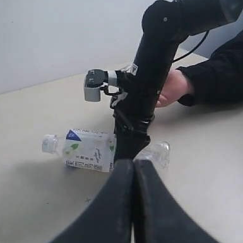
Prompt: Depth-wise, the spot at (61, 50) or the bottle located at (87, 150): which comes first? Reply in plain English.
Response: The bottle located at (87, 150) is closer to the camera.

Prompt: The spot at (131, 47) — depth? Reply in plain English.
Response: Roughly 94.0 cm from the viewpoint.

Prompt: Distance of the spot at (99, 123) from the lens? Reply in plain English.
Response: Depth: 64.5 cm.

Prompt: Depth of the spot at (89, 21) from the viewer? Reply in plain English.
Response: Depth: 79.7 cm.

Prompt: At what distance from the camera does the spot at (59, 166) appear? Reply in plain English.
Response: Its depth is about 53.0 cm.

